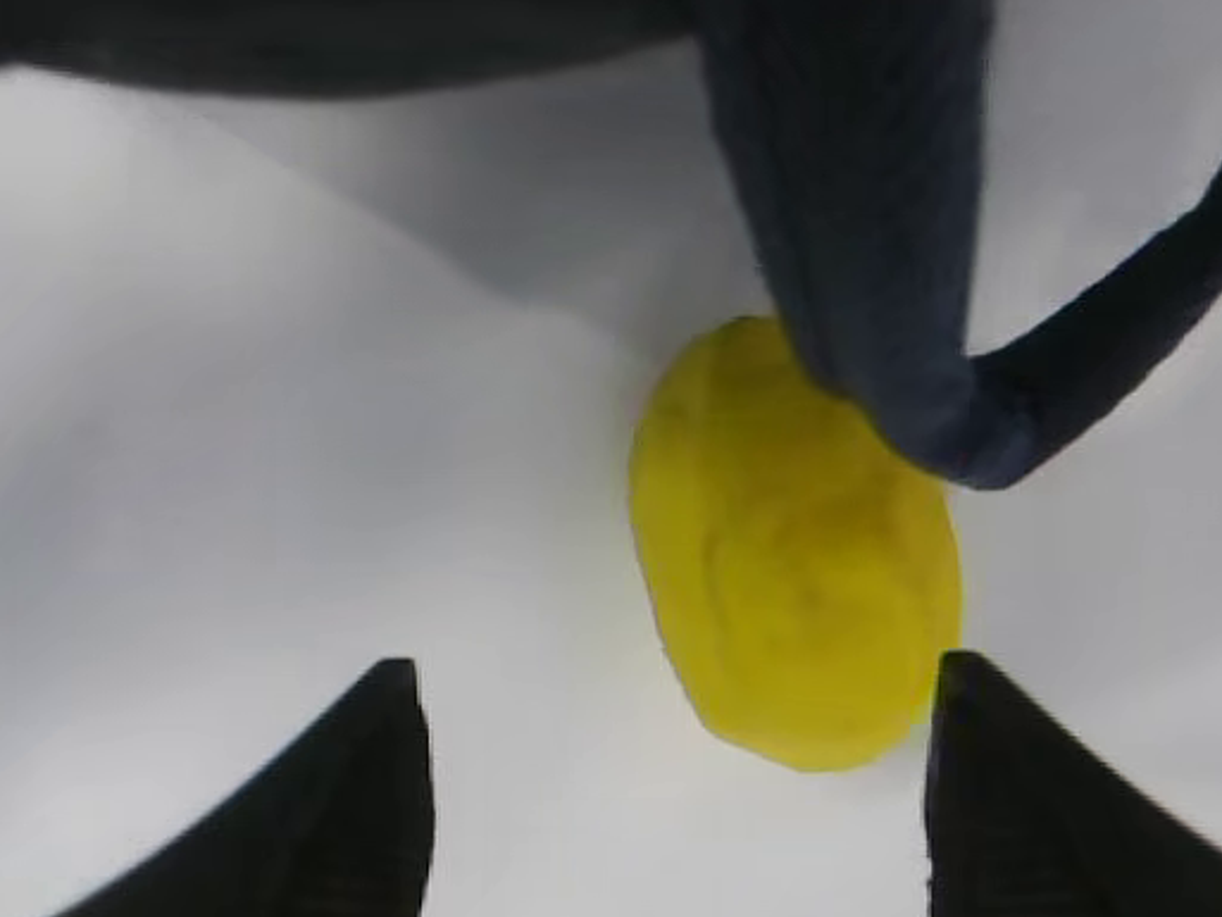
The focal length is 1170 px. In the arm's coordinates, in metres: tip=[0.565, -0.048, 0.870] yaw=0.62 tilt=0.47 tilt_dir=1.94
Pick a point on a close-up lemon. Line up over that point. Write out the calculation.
Close-up lemon: pixel (796, 560)
Spot straight below the gripper: (601, 640)
Gap right in the image ≈ 0.025 m
Gap up in the image ≈ 0.016 m
Image right, in the arm's axes = (cos(yaw), sin(yaw)) = (cos(0.62), sin(0.62)) = (0.814, 0.581)
Image up, in the arm's axes = (-sin(yaw), cos(yaw)) = (-0.581, 0.814)
Move = gap right × image right + gap up × image up = 0.025 × (0.814, 0.581) + 0.016 × (-0.581, 0.814) = (0.011, 0.028) m
New position = tip + move = (0.565, -0.048) + (0.011, 0.028) = (0.576, -0.020) m
Length of the move = √(0.011² + 0.028²) = 0.030 m
Lined up before moving (within 0.02 m)? 0.030 ≥ 0.02, so no
